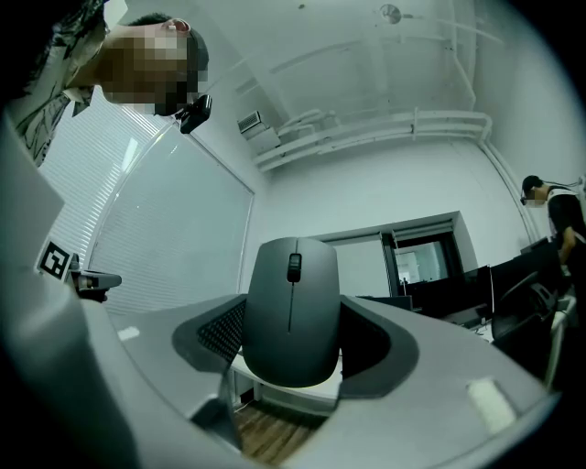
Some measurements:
the surface at [330, 176] z distance from camera (m)	1.63
viewer distance to the mouse (m)	0.09
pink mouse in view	No.
d(the surface at [396, 157], the surface at [245, 258]) (m)	2.12
